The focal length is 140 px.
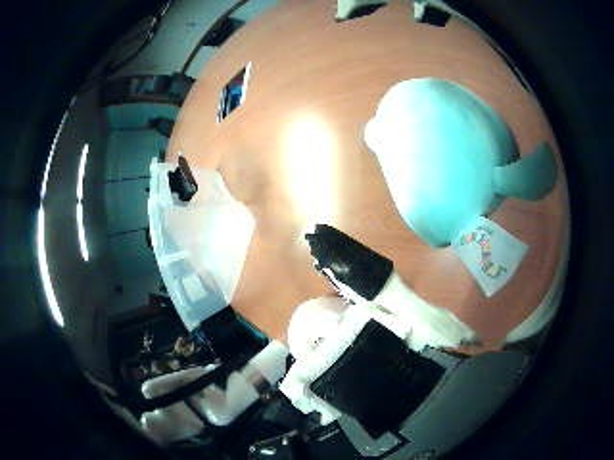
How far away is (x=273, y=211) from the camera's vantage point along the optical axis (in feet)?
0.789

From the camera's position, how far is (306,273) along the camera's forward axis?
0.222 metres

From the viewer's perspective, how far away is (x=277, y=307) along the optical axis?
0.285m

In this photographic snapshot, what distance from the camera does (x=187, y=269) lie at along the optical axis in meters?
0.184

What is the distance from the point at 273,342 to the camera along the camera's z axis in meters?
0.354

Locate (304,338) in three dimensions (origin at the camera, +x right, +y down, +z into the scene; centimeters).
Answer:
(-0.1, 11.9, 12.9)

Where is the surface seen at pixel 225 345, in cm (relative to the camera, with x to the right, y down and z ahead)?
(-47.8, 72.6, 63.3)

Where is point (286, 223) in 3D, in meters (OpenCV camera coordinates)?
(-0.029, -0.004, 0.228)

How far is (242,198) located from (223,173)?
0.114m

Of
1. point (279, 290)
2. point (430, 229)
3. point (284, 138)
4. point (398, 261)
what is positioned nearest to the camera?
point (430, 229)

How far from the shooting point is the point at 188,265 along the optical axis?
18.4cm

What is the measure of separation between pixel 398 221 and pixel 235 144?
0.347 metres

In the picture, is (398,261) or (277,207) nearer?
(398,261)

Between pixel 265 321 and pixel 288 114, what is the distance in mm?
455

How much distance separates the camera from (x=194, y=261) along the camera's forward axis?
0.192 m

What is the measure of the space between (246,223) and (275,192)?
0.084m

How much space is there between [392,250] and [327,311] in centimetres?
9.9

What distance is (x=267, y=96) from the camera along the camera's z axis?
210 mm

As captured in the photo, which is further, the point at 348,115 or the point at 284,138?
the point at 284,138

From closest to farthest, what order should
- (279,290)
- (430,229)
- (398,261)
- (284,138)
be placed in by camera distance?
1. (430,229)
2. (398,261)
3. (284,138)
4. (279,290)

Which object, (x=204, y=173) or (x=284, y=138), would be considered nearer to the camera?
(x=284, y=138)

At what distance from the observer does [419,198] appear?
2.68 inches

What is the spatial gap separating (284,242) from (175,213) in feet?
0.566
